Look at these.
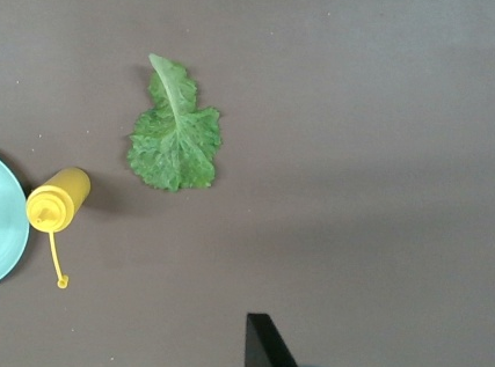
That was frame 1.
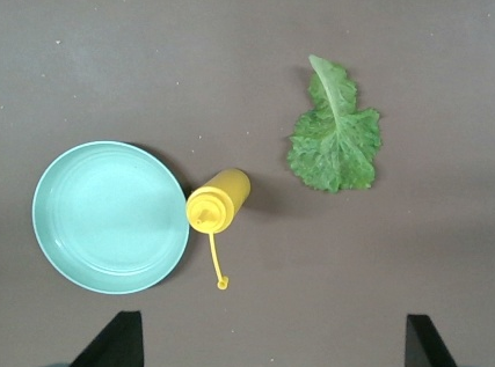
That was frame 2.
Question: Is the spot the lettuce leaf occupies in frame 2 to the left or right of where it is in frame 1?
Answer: right

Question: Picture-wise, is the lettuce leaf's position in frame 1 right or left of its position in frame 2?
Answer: left

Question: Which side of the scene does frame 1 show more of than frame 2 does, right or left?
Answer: right

